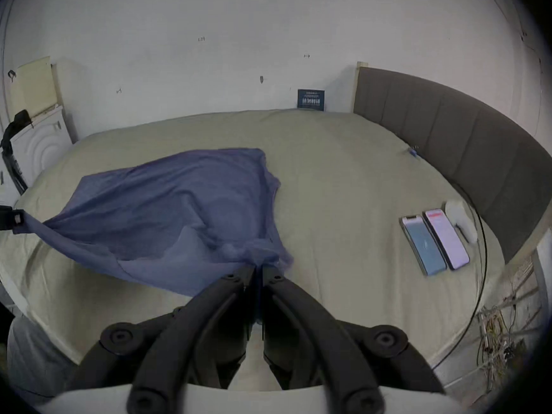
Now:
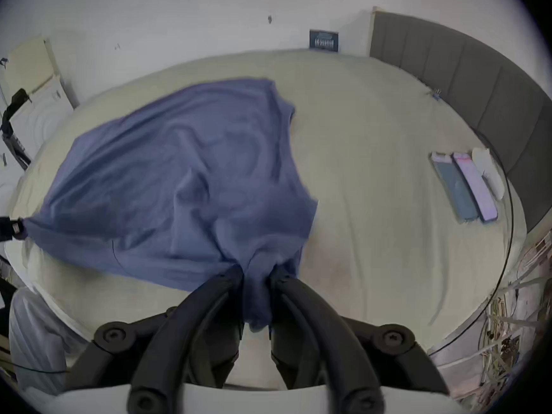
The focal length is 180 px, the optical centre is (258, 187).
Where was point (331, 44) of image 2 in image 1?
[317, 102]
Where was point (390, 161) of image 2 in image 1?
[361, 234]
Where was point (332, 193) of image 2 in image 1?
[307, 269]
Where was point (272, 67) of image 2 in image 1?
[262, 135]
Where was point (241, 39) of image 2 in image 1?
[234, 97]
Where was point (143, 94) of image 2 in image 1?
[143, 149]
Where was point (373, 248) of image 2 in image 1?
[339, 312]
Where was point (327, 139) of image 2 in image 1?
[306, 219]
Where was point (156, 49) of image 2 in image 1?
[156, 99]
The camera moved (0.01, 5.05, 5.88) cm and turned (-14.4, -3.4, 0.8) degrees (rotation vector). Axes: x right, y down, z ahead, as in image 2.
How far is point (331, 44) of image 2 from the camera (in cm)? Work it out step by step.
Match in image 1: (317, 102)
Lens distortion: too large to triangulate
Depth: about 77.8 cm
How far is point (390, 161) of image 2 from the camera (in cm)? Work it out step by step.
Match in image 1: (361, 234)
Lens distortion: too large to triangulate
Depth: about 23.0 cm
